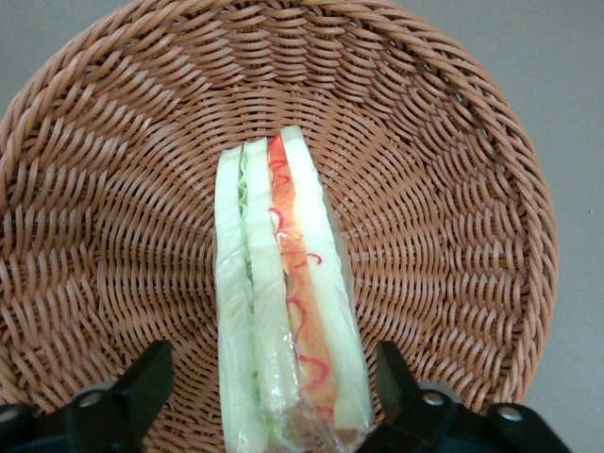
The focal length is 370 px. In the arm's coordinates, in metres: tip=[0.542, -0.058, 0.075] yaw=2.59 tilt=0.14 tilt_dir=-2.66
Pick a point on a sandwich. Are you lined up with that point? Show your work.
Sandwich: pixel (283, 302)
Where the gripper would land: (277, 348)
Gap right in the picture ≈ 0.003 m
Gap up in the picture ≈ 0.029 m
Picture right, in the arm's axes = (cos(yaw), sin(yaw)) = (cos(2.59), sin(2.59)) = (-0.852, 0.524)
Picture up, in the arm's axes = (-sin(yaw), cos(yaw)) = (-0.524, -0.852)
Move = gap right · picture right + gap up · picture up = 0.003 · (-0.852, 0.524) + 0.029 · (-0.524, -0.852) = (-0.018, -0.023) m
Target = tip + move = (0.542, -0.058) + (-0.018, -0.023) = (0.524, -0.081) m
Length of the move = √((-0.018)² + (-0.023)²) = 0.029 m
Lined up (within 0.02 m)? 0.029 ≥ 0.02, so no
